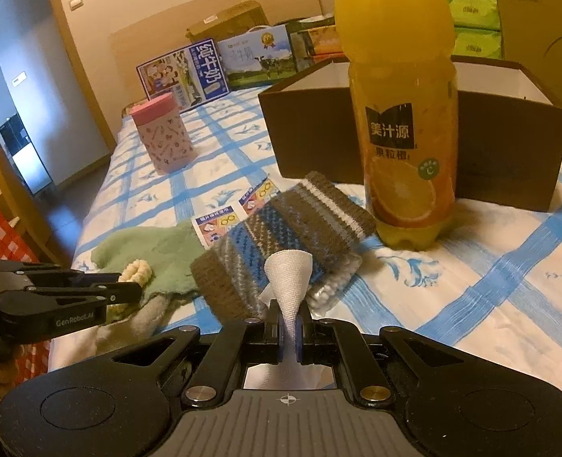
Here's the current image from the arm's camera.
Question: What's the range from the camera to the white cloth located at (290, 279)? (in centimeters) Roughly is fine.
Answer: 13

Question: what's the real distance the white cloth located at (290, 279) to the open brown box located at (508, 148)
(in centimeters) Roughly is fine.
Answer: 24

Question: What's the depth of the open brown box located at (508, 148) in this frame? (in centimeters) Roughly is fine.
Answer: 21

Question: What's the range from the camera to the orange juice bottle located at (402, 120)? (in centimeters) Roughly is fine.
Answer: 18

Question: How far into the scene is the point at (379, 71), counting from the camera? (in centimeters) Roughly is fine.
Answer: 17

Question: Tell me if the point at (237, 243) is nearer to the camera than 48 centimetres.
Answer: Yes

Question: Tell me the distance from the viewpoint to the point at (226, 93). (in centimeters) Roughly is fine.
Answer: 96

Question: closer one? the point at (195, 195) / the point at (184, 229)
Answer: point at (184, 229)

